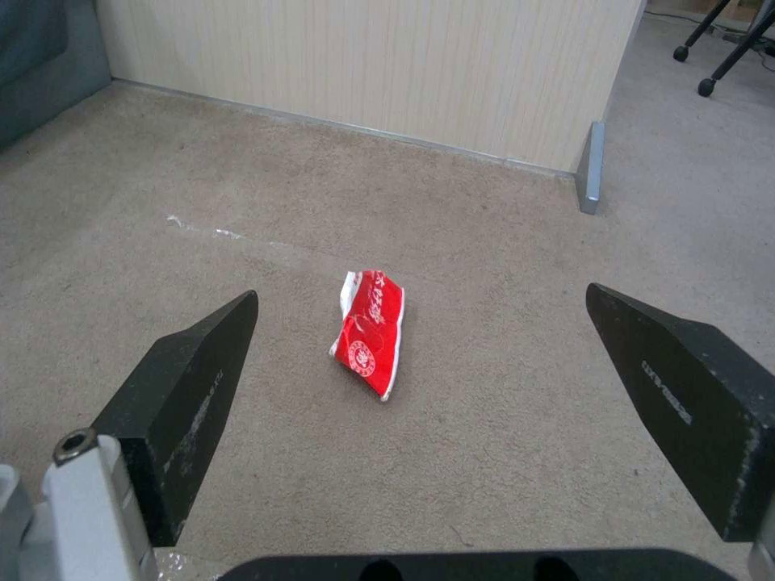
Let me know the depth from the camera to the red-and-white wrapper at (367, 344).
52.3 centimeters

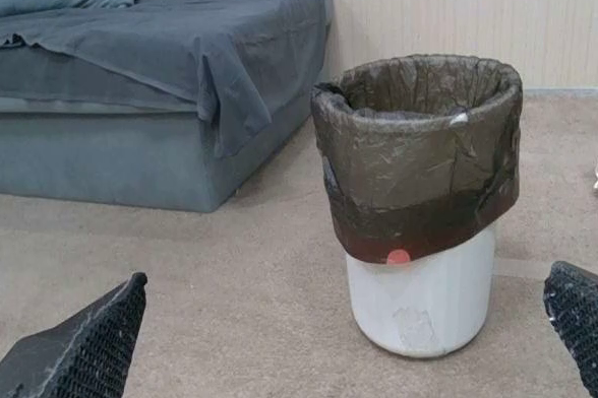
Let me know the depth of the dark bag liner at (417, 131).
53.1 centimeters

